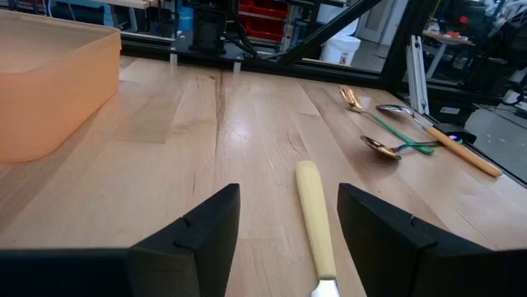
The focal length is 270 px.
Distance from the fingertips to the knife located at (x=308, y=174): 113 mm.
